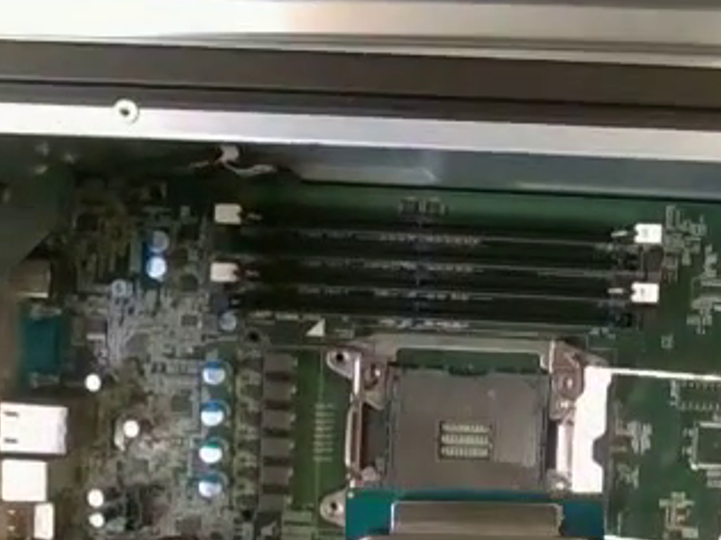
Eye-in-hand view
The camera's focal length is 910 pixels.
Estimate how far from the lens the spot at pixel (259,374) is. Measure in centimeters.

roughly 33.4 cm

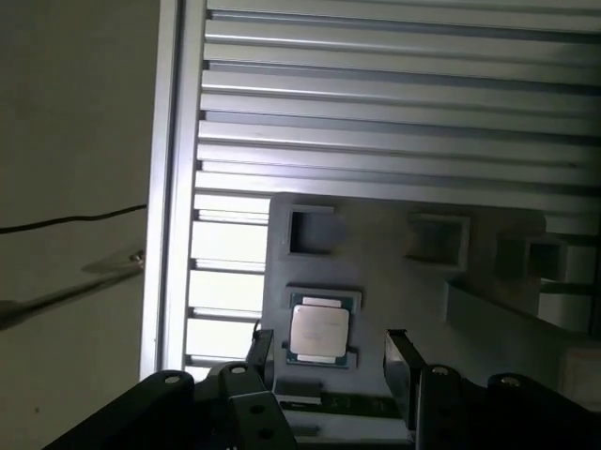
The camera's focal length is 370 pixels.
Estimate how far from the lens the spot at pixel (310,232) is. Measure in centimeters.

roughly 29.0 cm

